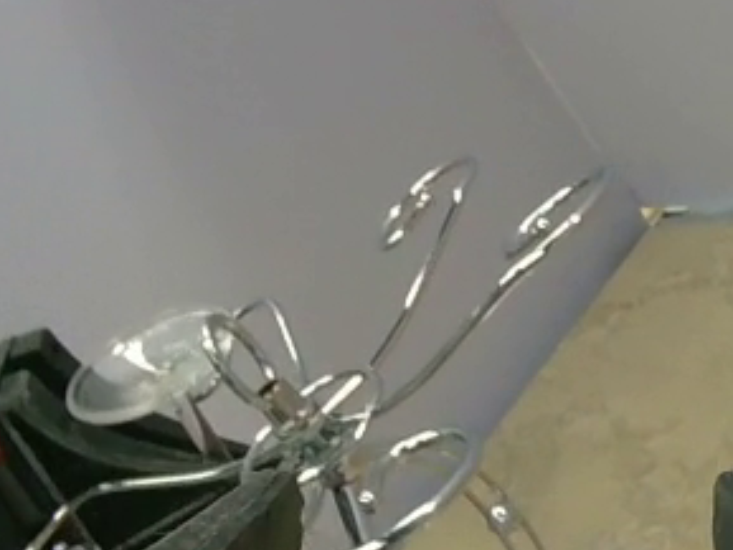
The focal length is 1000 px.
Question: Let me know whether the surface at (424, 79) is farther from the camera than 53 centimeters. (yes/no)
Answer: yes

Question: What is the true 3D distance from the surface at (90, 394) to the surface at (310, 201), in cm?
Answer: approx. 48.1 centimeters

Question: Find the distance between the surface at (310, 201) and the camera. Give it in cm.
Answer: approx. 85.2 centimeters

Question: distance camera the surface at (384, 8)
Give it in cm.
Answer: approx. 88.8 centimeters

